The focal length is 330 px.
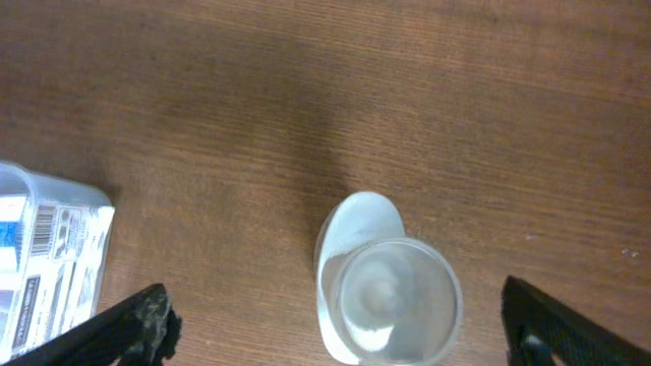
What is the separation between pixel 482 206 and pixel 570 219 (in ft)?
0.196

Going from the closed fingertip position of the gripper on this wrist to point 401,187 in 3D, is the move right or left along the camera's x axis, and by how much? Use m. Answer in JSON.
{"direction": "right", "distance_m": 0.052}

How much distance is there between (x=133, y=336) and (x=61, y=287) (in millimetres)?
129

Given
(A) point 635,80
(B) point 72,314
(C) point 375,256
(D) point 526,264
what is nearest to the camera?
(C) point 375,256

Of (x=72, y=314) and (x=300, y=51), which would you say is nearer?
(x=72, y=314)

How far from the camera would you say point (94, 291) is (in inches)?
7.76

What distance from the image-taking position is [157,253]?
20.6 centimetres

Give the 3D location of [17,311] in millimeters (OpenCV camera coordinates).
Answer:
(-133, 56, 143)

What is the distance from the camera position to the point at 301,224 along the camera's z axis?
211mm

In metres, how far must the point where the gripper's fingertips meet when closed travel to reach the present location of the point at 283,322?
0.122

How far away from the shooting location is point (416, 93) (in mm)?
226

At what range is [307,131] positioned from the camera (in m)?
0.220

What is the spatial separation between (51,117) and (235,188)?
132 mm

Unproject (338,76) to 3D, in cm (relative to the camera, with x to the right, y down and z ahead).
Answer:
(1.1, -7.2, 22.6)

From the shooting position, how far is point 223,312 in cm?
20.2

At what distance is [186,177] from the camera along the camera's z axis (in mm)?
213

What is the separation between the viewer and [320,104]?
223 millimetres

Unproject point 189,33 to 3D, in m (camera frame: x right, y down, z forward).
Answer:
(-0.092, -0.103, 0.227)

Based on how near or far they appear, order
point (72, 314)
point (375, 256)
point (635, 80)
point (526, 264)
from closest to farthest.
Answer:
1. point (375, 256)
2. point (72, 314)
3. point (526, 264)
4. point (635, 80)

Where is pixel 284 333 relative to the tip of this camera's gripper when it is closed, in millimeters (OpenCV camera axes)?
(-23, 58, 107)

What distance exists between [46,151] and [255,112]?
0.138m

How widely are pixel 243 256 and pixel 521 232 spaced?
0.180 m

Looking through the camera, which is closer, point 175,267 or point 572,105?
point 175,267

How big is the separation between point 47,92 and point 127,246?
119 millimetres

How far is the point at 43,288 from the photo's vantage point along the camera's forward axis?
0.512 feet

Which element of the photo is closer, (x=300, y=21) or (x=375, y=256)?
(x=375, y=256)

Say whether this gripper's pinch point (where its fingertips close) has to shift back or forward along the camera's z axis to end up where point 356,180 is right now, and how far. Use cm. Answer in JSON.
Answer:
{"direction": "forward", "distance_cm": 12.1}
